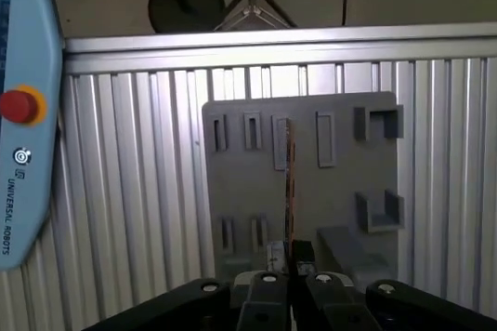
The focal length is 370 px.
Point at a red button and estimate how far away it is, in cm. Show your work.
Position in the image: (19, 106)
Opposite edges: (18, 90), (18, 122)
Size in the image = 122 - 90 = 32 px
Real size: about 2.8 cm
Distance from the camera = focal length * real size / size in the image = 370 * 2.8 / 32 = 32.4 cm
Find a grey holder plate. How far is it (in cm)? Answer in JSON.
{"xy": [344, 176], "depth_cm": 39.9}
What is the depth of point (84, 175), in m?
0.395
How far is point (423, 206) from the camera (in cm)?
41.3
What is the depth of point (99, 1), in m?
1.147
